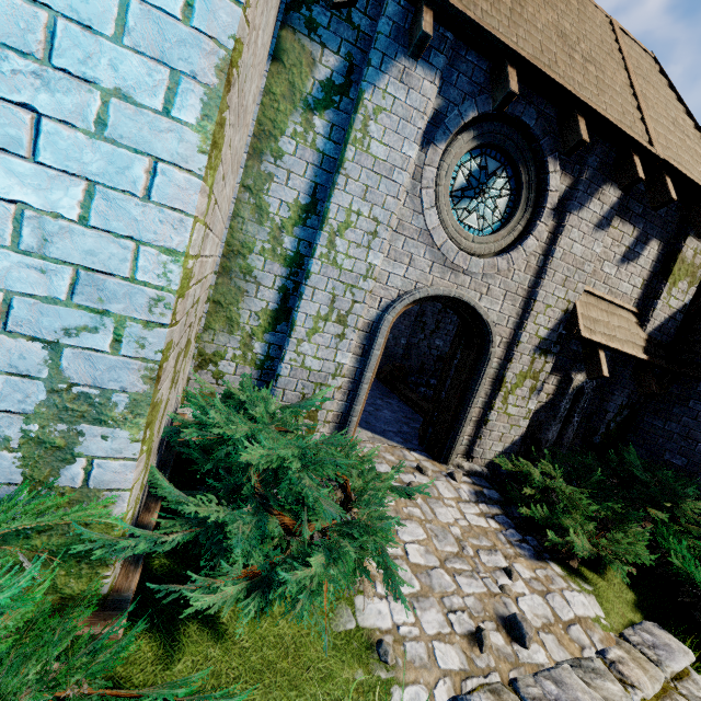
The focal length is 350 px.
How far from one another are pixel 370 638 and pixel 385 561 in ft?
3.21

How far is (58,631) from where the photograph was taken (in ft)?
5.84

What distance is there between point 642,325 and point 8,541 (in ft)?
30.6

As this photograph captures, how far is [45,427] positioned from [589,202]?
24.2 feet

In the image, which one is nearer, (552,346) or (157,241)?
(157,241)

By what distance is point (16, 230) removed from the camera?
151 centimetres

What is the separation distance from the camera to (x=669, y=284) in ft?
22.5

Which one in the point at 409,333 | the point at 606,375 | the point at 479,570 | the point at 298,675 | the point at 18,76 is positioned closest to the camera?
the point at 18,76

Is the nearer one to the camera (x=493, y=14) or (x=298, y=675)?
(x=298, y=675)

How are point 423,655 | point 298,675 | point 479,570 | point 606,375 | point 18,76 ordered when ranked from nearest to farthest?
1. point 18,76
2. point 298,675
3. point 423,655
4. point 479,570
5. point 606,375

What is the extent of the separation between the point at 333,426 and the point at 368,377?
3.19 ft

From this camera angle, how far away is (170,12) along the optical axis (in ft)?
4.89

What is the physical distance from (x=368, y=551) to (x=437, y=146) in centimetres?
501

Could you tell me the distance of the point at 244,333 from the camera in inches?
190

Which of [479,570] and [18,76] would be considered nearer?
[18,76]

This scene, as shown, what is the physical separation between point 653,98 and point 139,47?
895cm

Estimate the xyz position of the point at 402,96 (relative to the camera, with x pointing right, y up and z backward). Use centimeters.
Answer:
(67, 326, -450)

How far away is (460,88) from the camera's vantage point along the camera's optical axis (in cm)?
481

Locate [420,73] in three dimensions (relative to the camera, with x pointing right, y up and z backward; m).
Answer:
(0.89, 3.55, -4.50)

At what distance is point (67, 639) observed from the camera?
190cm

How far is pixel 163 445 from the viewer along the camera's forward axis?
138 inches

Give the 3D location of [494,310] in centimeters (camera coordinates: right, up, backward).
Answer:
(242, 67, -589)

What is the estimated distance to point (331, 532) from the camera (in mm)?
2725
